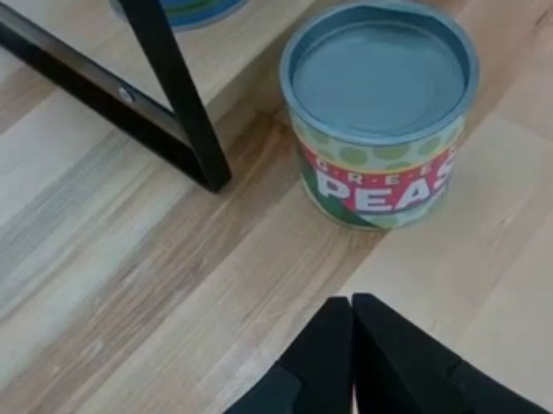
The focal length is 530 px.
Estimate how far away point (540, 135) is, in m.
0.22
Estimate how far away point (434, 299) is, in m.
0.19
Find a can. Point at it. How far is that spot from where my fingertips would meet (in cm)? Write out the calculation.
Where the fingertips would meet: pixel (348, 320), depth: about 11.0 cm
Can: pixel (379, 64), depth: about 18.1 cm
Forward = object depth - fingertip depth = 18.1 - 11.0 = 7.1 cm
Right of the fingertips: about 1.7 cm
Down from the fingertips: about -7.4 cm
Straight-line distance = sqrt(forward^2 + right^2 + down^2) = sqrt(7.1^2 + 1.7^2 + (-7.4)^2) = 10.4 cm
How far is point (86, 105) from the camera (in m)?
0.26
